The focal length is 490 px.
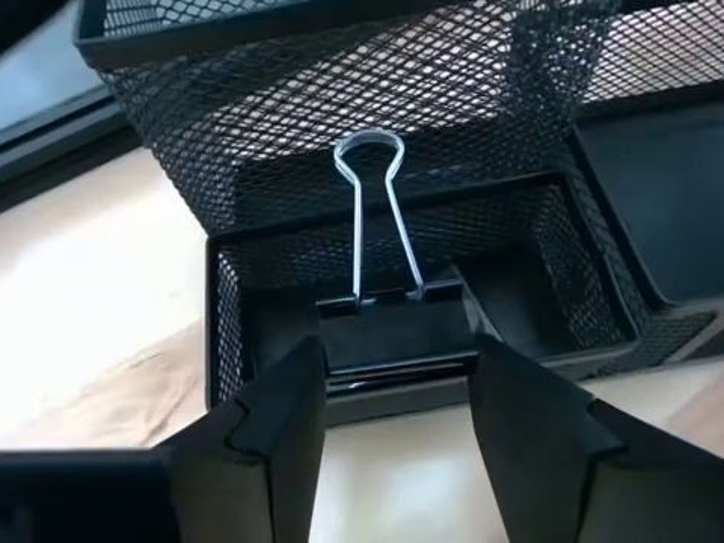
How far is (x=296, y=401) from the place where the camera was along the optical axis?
7.3 centimetres

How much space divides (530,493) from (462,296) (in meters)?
0.042

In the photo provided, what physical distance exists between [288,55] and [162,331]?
0.107 meters

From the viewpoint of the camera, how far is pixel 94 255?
0.184m

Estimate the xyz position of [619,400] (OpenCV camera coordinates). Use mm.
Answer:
(74, 37, 139)

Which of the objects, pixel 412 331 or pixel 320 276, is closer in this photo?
pixel 412 331

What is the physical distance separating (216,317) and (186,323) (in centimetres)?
3.0

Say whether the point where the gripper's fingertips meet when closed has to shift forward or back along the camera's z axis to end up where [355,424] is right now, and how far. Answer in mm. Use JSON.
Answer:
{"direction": "forward", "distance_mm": 34}

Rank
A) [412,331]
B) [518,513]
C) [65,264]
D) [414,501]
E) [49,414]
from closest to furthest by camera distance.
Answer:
[518,513] < [412,331] < [414,501] < [49,414] < [65,264]

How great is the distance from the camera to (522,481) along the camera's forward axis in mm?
78

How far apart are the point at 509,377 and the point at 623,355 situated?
0.218ft

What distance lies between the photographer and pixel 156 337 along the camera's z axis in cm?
16.5

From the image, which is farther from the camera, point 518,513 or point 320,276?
point 320,276

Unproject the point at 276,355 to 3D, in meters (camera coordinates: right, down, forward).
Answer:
(-0.027, 0.027, 0.155)

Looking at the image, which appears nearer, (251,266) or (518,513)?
(518,513)

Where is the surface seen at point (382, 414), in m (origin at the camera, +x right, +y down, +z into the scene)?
(0.006, 0.041, 0.140)

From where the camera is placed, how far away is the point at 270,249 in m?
0.151

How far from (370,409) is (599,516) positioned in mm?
84

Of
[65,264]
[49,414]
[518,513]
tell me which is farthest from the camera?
[65,264]

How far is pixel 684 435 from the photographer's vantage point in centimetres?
13.3

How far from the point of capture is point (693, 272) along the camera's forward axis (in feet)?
0.508

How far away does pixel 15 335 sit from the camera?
170 millimetres

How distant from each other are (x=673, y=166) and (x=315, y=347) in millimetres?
153

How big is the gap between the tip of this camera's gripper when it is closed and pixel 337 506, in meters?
0.053

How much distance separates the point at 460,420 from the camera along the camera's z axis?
14.1 cm

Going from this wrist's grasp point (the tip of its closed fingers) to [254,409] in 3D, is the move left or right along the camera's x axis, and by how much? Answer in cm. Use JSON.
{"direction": "left", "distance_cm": 2.5}

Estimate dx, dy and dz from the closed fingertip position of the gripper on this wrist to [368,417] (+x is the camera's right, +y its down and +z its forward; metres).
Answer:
(-0.007, 0.022, 0.032)
